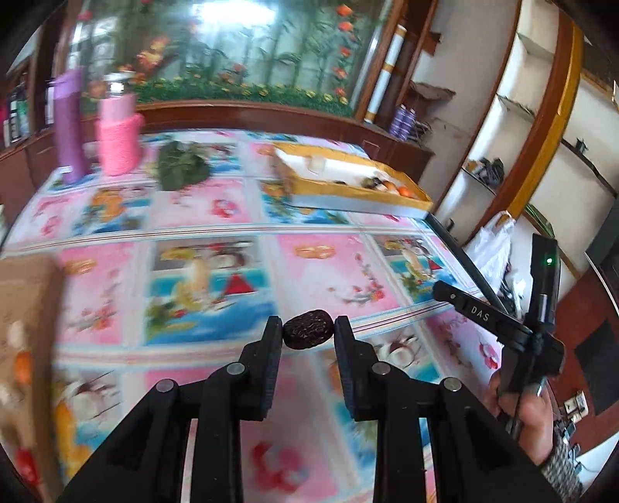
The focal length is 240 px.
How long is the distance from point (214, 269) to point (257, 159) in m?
0.301

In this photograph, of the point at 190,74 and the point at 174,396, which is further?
the point at 190,74

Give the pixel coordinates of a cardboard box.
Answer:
(23, 329)

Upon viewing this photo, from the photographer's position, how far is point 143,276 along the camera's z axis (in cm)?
19.9

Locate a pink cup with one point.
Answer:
(116, 143)

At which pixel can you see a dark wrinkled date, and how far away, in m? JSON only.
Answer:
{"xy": [308, 332], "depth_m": 0.120}

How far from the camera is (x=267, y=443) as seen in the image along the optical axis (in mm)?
131

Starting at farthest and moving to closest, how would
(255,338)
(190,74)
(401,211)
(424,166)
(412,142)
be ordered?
1. (424,166)
2. (412,142)
3. (190,74)
4. (401,211)
5. (255,338)

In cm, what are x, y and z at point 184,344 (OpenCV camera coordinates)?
(-10.2, 6.9, 16.9)

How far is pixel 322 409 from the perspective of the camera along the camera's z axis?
0.161 m

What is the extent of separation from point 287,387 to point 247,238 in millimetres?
173

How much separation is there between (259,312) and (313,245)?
0.120m

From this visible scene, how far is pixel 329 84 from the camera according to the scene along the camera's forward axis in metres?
1.129

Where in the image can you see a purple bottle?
[70,128]

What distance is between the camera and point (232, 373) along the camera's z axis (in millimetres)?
72

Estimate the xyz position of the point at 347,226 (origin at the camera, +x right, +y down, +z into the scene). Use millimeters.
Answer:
(58, -51, 351)

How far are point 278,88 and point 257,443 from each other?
143.7 cm

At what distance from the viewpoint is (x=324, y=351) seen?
0.657 feet

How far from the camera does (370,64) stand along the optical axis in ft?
3.455

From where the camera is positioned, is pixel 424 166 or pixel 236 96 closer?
pixel 236 96

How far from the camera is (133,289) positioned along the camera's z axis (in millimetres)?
185
